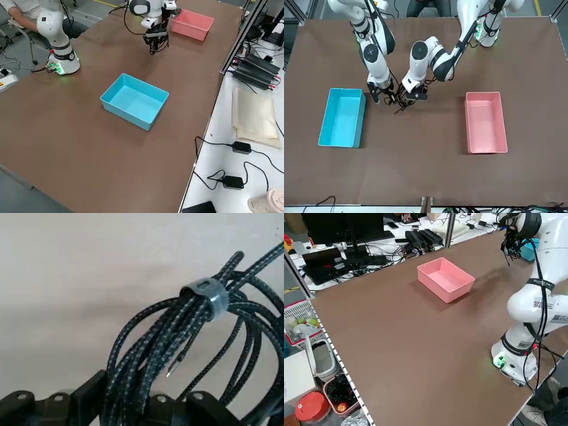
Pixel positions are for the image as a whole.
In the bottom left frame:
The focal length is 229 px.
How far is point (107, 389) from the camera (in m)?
0.123
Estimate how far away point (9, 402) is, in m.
0.096
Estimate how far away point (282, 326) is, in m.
0.141
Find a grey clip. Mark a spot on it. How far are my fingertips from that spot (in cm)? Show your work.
Where the fingertips would meet: at (112, 379), depth ≈ 15.6 cm
Grey clip: at (207, 293), depth ≈ 11.9 cm
Ahead = object depth - fingertip depth = 11.9 - 15.6 = -3.7 cm
Right of the fingertips ≈ 5.1 cm
Down from the fingertips ≈ -5.7 cm
Straight-line distance = sqrt(ahead^2 + right^2 + down^2) = sqrt((-3.7)^2 + 5.1^2 + (-5.7)^2) = 8.5 cm
